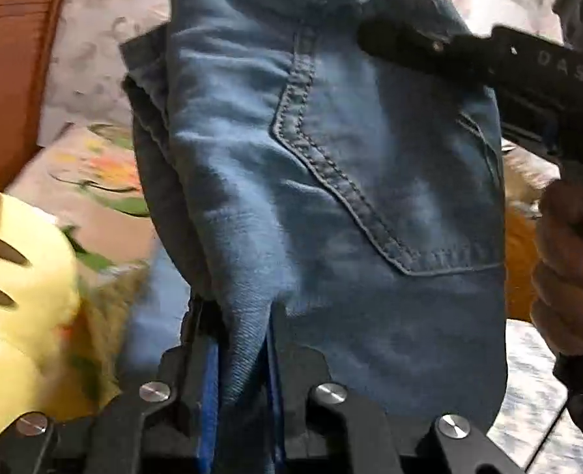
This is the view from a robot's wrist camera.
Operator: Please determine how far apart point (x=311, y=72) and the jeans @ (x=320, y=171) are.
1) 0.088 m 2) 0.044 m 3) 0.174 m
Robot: 2
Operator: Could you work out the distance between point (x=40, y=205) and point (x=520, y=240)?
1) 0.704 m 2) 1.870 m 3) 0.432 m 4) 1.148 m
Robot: 2
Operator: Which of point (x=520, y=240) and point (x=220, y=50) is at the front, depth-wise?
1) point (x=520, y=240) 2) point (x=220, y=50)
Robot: 2
